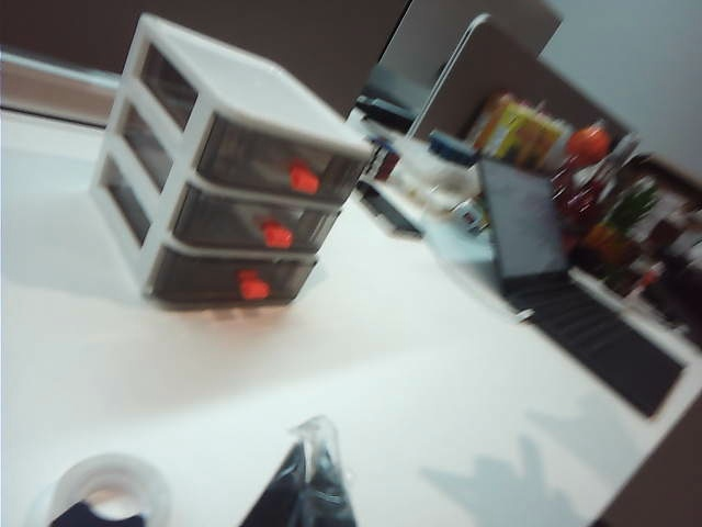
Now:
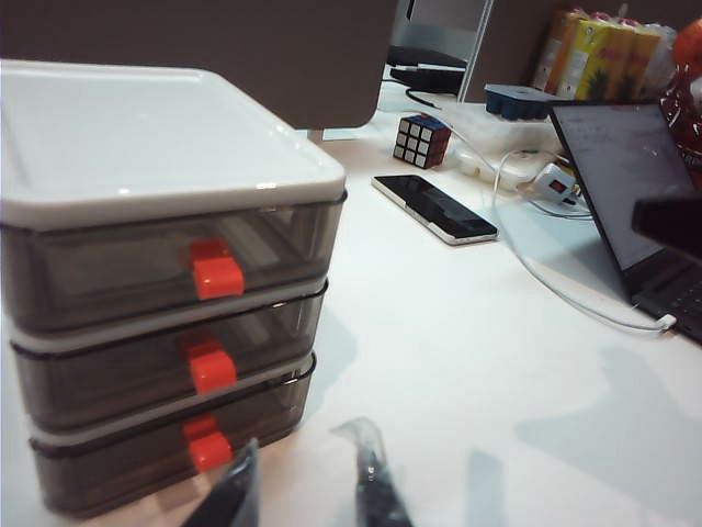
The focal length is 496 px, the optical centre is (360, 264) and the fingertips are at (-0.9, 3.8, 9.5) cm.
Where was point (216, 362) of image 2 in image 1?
[281, 233]
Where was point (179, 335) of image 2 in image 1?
[259, 212]
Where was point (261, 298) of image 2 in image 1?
[310, 205]
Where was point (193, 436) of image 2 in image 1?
[245, 278]
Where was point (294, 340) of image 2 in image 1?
[313, 240]
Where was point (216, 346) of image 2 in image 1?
[280, 224]
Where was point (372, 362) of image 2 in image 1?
[337, 284]
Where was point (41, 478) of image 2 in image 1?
[155, 274]
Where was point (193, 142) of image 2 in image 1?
[291, 106]
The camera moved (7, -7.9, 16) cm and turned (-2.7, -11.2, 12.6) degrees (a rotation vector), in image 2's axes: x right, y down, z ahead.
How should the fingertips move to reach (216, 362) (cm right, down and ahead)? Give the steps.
Same point in image 1: (281, 233)
Lens distortion: small
Without the rotation = (281, 233) rotated by (2.7, 11.2, -12.6) degrees = (370, 217)
Shift in x = 370 − 216 = 154 px
Pixels from centre = 370 − 360 = 10 px
Depth = (focal length × move right − pixels from centre × move ahead) / shift = (496 × 7 − 10 × 16) / 154 = (3472 − 160) / 154 = 3312 / 154 = 21.5 cm
Right of the camera = (x − centre x) × depth / focal length = (216 − 360) × 21.5 / 496 = -6.2 cm
Down from the camera = (y − centre y) × depth / focal length = (362 − 264) × 21.5 / 496 = 4.2 cm
Offset = (right, down, depth) − fingertips = (-6.2, 4.2, 21.5) − (-0.9, 3.8, 9.5) = (-5.3, 0.4, 12.0) cm
Would closing now pinch that exact spot? no
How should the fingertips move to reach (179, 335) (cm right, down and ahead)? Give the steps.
Same point in image 1: (259, 212)
Lens distortion: small
Without the rotation = (259, 212) rotated by (2.7, 11.2, -12.6) degrees = (345, 202)
Shift in x = 345 − 179 = 166 px
Pixels from centre = 345 − 360 = -15 px
Depth = (focal length × move right − pixels from centre × move ahead) / shift = (496 × 7 − (-15) × 16) / 166 = (3472 − (-240)) / 166 = 3712 / 166 = 22.4 cm
Right of the camera = (x − centre x) × depth / focal length = (179 − 360) × 22.4 / 496 = -8.2 cm
Down from the camera = (y − centre y) × depth / focal length = (335 − 264) × 22.4 / 496 = 3.2 cm
Offset = (right, down, depth) − fingertips = (-8.2, 3.2, 22.4) − (-0.9, 3.8, 9.5) = (-7.3, -0.6, 12.9) cm
Would closing now pinch that exact spot? no
